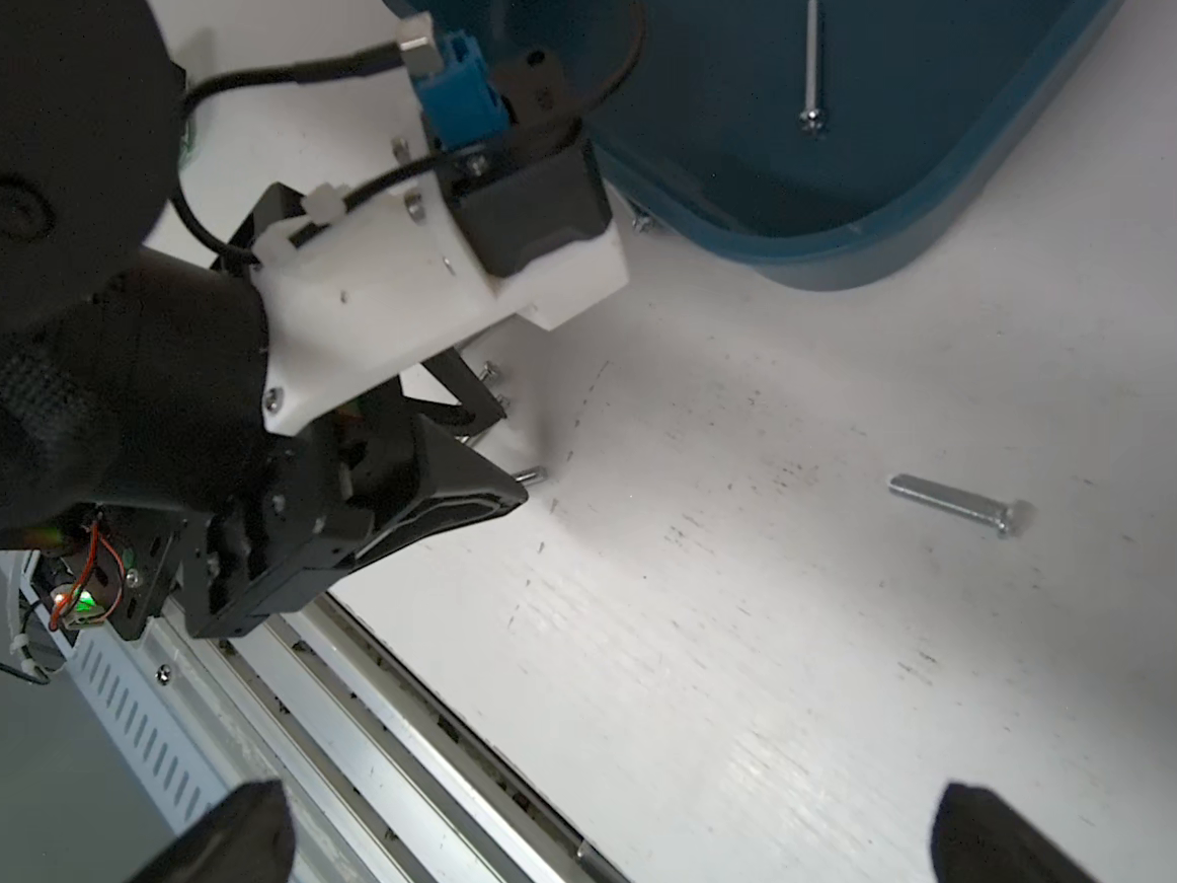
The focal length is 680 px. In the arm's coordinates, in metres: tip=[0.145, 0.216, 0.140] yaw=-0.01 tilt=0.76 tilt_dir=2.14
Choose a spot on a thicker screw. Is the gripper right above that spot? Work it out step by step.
Thicker screw: pixel (955, 504)
Going straight down, the gripper lands at: (798, 672)
Offset right in the image ≈ 0.047 m
Offset up in the image ≈ 0.048 m
Image right, in the arm's axes = (cos(yaw), sin(yaw)) = (cos(-0.01), sin(-0.01)) = (1.000, -0.010)
Image up, in the arm's axes = (-sin(yaw), cos(yaw)) = (0.010, 1.000)
Move = offset right × image right + offset up × image up = 0.047 × (1.000, -0.010) + 0.048 × (0.010, 1.000) = (0.047, 0.048) m
New position = tip + move = (0.145, 0.216) + (0.047, 0.048) = (0.192, 0.264) m
Length of the move = √(0.047² + 0.048²) = 0.067 m
Lined up (within 0.02 m)? 0.067 ≥ 0.02, so no
